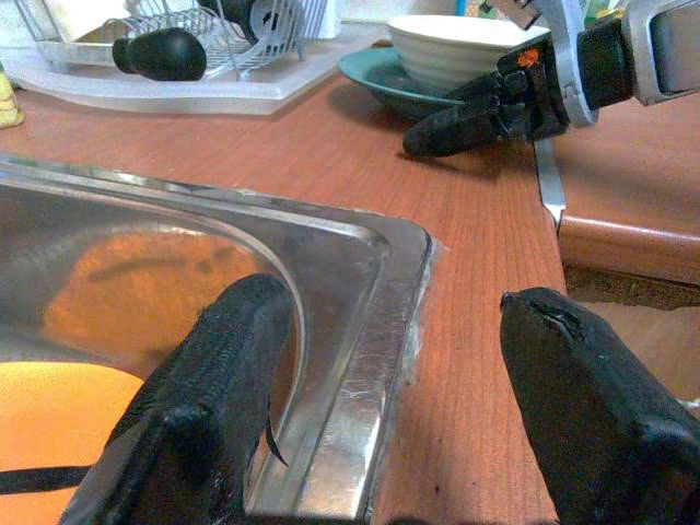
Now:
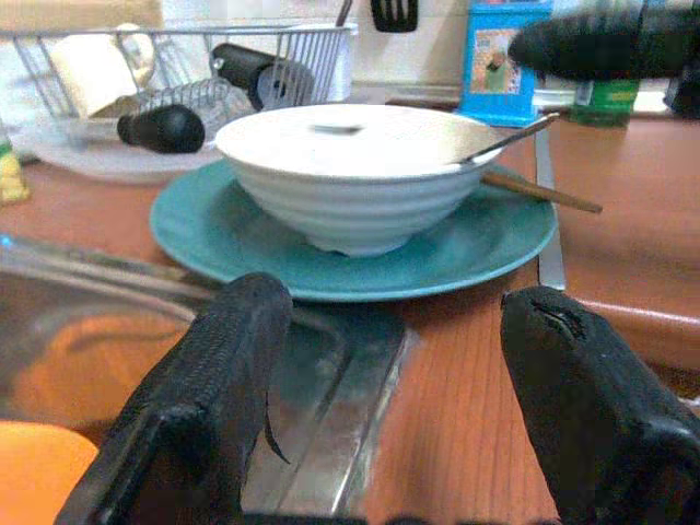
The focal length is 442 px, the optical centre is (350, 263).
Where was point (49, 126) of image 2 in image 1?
[33, 50]
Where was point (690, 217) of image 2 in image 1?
[673, 152]
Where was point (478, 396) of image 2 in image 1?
[500, 291]
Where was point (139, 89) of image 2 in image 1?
[128, 13]
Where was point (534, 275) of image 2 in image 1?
[538, 197]
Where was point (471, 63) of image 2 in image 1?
[465, 4]
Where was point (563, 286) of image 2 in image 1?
[563, 205]
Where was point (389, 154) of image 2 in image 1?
hidden
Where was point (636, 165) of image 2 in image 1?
[622, 107]
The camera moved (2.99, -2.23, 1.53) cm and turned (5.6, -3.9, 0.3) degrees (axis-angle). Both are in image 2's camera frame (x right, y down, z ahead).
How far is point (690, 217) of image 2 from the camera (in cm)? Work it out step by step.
Match in image 1: (673, 152)
Lens distortion: small
Corrected for the turn = (673, 152) rotated by (-5.6, 3.9, -0.3) degrees = (714, 190)
Shift in y = 190 - 217 = -27 px
Pixels from centre = 190 - 263 = -73 px
Depth = (focal length · move down - pixels from centre · move ahead) / shift = (442 · (-2.23) - (-73) · 1.53) / (-27) = (-985.66 - (-111.69)) / (-27) = -873.97 / (-27) = 32.4 cm
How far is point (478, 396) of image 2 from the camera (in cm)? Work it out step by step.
Match in image 1: (500, 291)
Lens distortion: small
Corrected for the turn = (500, 291) rotated by (-5.6, 3.9, -0.3) degrees = (537, 335)
Shift in y = 335 - 396 = -61 px
Pixels from centre = 335 - 263 = 72 px
Depth = (focal length · move down - pixels from centre · move ahead) / shift = (442 · (-2.23) - 72 · 1.53) / (-61) = (-985.66 - 110.16) / (-61) = -1095.82 / (-61) = 18.0 cm
